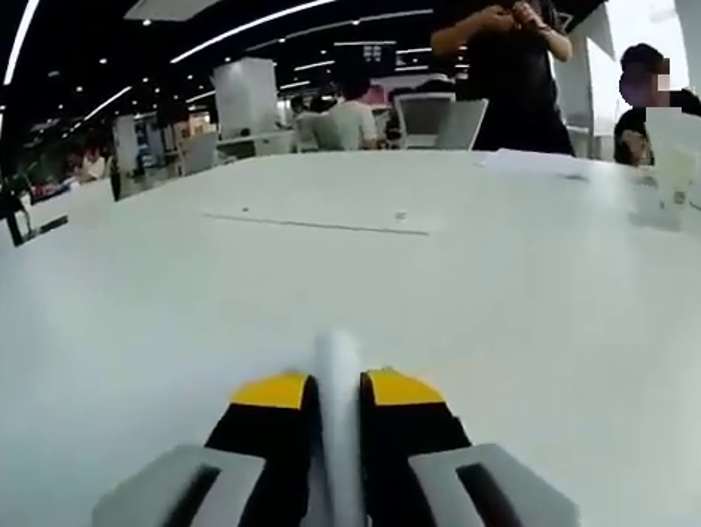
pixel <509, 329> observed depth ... 144 mm
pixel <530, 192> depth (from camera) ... 359 mm
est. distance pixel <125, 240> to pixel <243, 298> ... 271 mm
